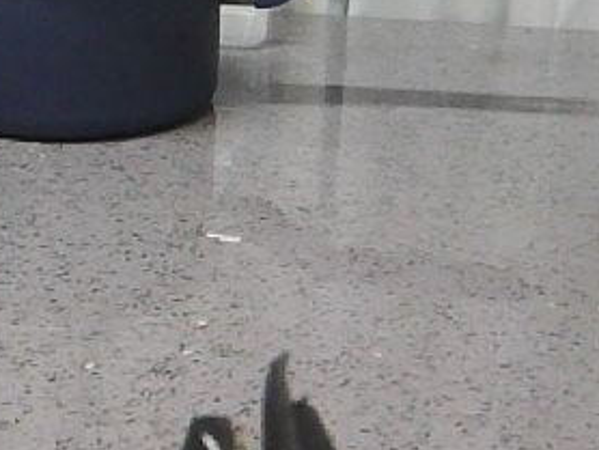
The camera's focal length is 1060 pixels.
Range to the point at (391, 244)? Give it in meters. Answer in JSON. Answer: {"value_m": 0.401}
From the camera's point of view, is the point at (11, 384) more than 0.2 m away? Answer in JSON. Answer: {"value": true}
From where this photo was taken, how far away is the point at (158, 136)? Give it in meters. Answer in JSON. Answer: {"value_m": 0.494}
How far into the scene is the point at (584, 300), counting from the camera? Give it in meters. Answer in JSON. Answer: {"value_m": 0.370}
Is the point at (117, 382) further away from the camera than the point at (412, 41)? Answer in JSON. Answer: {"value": false}
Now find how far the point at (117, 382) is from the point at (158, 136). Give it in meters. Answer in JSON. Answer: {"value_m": 0.213}
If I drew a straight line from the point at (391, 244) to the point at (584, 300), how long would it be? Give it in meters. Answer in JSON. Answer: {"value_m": 0.072}
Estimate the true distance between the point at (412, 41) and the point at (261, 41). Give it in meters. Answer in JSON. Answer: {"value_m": 0.102}
